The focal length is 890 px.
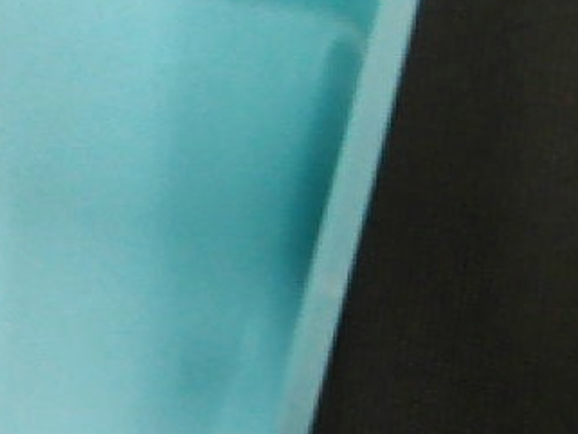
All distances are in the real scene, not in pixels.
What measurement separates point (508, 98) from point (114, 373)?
0.477 feet

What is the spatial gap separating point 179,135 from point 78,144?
0.073ft

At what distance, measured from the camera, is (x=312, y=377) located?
0.380ft

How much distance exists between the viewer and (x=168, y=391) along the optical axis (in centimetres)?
18.7

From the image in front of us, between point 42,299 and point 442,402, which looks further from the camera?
point 442,402

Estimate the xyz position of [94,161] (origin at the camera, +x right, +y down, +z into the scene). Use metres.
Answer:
(-0.042, -0.012, 0.194)

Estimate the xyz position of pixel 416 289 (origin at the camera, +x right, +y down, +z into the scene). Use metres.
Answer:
(0.037, 0.021, 0.258)

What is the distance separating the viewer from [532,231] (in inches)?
10.14

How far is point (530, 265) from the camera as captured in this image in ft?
0.838

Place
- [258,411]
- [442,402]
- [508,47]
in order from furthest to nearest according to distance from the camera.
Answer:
[508,47] > [442,402] > [258,411]

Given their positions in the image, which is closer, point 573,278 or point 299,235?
point 299,235

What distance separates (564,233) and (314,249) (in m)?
0.098

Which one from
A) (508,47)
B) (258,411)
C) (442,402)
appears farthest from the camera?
(508,47)

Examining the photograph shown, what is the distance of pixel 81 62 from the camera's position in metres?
0.196

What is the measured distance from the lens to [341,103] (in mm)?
192

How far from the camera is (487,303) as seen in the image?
0.835 ft

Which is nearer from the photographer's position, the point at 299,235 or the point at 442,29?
the point at 299,235

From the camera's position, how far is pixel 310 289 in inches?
4.56

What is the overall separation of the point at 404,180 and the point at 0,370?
13.0 cm

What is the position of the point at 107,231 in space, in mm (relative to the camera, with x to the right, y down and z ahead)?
(-39, 3, 192)

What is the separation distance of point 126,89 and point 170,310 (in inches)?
1.94

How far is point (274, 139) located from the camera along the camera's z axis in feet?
0.634

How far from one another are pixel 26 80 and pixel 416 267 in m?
0.122
